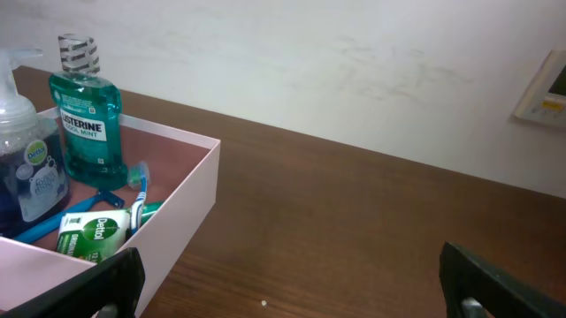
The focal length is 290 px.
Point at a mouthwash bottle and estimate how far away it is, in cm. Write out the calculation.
Position in the image: (84, 119)
Endpoints: (73, 35), (106, 190)
Apparent size = √((106 − 73)² + (190 − 35)²) = 158 px
True size ≈ 17.6 cm
Depth = focal length × true size ÷ apparent size = 290 × 17.6 ÷ 158 = 32.3 cm
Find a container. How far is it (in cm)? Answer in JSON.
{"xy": [190, 199], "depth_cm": 28.1}
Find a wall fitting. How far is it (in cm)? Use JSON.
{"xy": [544, 88], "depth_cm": 49.8}
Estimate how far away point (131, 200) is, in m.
0.349
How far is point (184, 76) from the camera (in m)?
0.619
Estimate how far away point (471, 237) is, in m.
0.422
